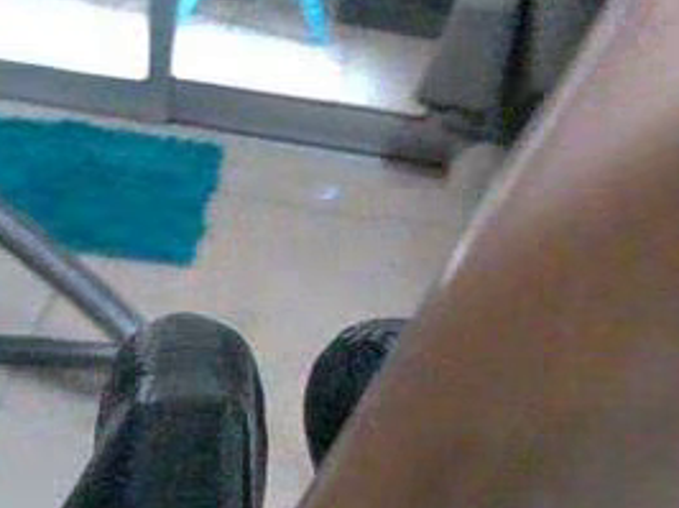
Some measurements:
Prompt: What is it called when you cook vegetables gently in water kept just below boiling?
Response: Simmering

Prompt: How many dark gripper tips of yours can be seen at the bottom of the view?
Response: Two tips

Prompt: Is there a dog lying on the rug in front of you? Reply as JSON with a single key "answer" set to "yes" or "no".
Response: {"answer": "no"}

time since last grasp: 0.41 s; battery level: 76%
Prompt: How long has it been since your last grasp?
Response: It has been 0.41 s since my last grasp.

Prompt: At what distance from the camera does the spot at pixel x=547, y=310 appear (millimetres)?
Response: About 66 mm from the camera.

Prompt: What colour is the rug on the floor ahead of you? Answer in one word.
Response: Teal

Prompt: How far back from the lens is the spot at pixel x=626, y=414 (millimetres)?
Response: Roughly 63 mm.

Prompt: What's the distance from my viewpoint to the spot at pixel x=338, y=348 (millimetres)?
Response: 112 mm or so.

